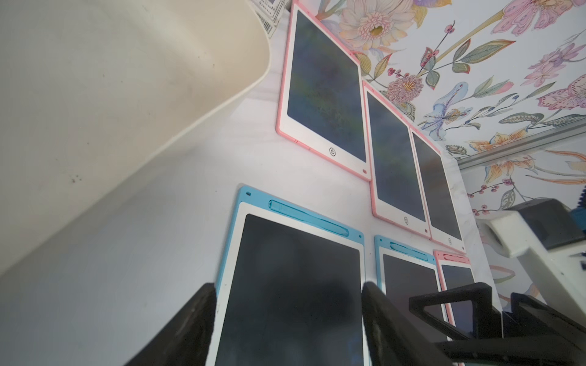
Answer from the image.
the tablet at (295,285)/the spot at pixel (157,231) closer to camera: the spot at pixel (157,231)
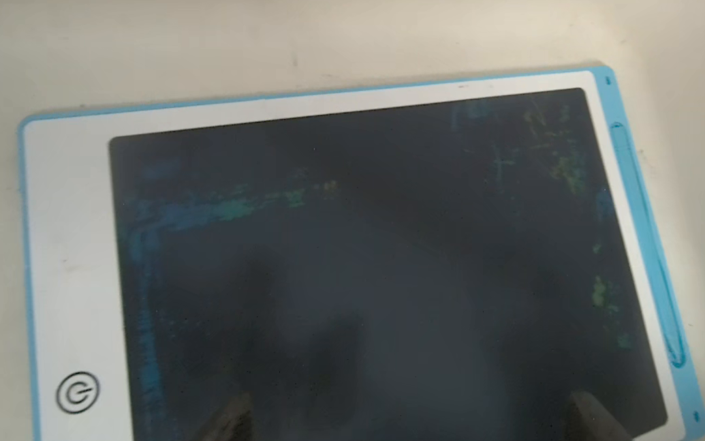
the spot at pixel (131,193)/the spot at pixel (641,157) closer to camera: the spot at pixel (131,193)
